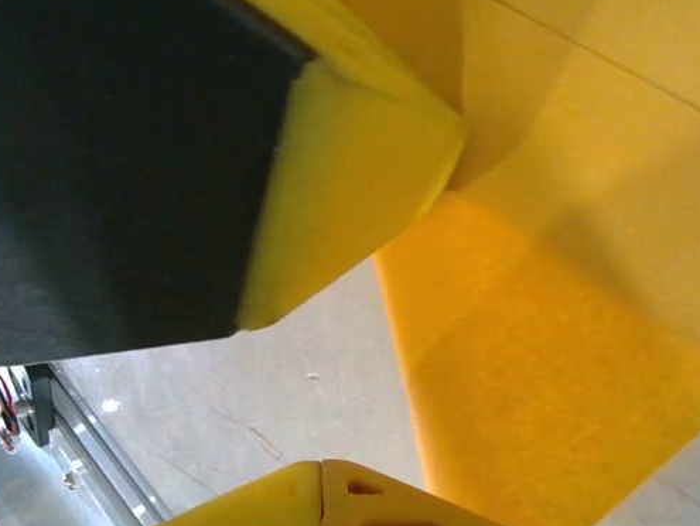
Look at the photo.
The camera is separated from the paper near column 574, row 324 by 8.2cm.
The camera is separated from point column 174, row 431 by 19.2cm.
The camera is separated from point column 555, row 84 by 7.4cm.
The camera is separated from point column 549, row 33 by 7.3cm.
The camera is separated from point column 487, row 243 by 8.8cm.
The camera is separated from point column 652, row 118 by 6.8cm.
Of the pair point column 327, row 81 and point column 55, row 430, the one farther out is point column 55, row 430.
